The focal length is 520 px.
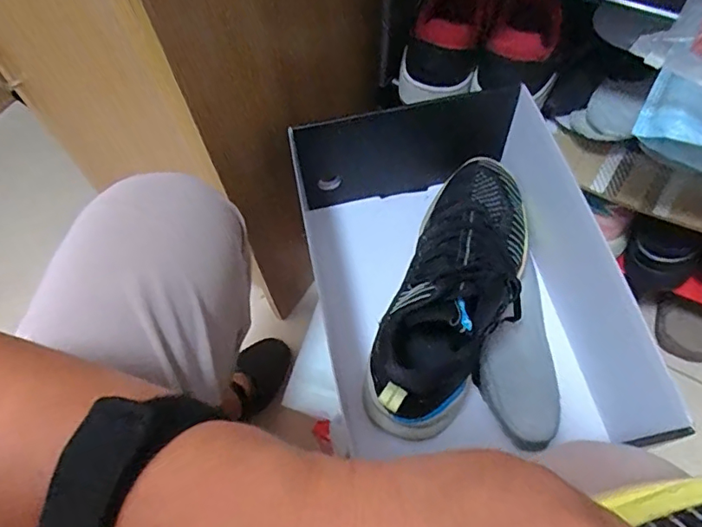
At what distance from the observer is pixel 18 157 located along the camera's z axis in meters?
1.098

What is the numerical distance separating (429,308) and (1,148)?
1.058 meters

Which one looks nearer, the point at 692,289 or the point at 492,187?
the point at 492,187

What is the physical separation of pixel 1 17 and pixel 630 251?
0.764m

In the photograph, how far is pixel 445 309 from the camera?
0.408 m

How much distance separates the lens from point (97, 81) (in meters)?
0.593

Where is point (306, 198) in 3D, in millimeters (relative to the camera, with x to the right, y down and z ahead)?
(-50, -73, 575)

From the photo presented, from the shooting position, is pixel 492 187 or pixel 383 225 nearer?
pixel 492 187

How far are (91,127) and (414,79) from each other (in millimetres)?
412

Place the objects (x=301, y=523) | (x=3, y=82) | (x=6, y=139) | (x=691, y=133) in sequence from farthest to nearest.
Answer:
(x=6, y=139) > (x=3, y=82) > (x=691, y=133) > (x=301, y=523)

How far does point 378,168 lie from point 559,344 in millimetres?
266

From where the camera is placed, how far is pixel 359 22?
68.2 centimetres

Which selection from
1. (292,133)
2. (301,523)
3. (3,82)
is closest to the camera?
(301,523)

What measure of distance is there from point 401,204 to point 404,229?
1.23 inches

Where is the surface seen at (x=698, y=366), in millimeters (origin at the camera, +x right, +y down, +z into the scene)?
(481, 142, 718)

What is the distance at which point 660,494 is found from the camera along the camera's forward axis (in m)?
0.191

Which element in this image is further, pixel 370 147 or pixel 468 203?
pixel 370 147

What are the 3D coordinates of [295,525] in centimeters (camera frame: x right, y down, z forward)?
(-1.4, 6.8, 13.3)

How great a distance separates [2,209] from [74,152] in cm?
67.7

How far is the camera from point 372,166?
0.576 metres

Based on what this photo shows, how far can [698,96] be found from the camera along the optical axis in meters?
0.399

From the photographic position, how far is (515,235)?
1.666ft

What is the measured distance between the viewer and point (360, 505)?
0.136m
